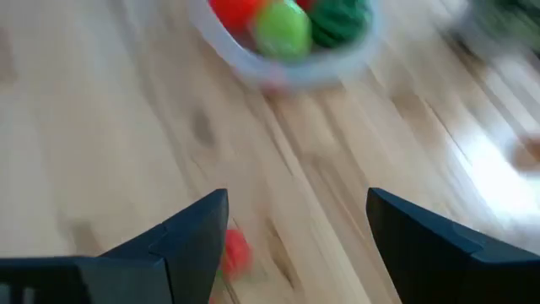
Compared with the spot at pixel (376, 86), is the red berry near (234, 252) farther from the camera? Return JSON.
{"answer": false}

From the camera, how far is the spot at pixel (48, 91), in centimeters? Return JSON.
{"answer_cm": 21.8}

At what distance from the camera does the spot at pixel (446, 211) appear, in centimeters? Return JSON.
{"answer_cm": 25.8}

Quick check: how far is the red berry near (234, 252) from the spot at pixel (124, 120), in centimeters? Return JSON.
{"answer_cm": 13.9}

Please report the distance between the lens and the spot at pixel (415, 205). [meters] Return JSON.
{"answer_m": 0.085}

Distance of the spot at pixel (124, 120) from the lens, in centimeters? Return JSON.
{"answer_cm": 22.4}

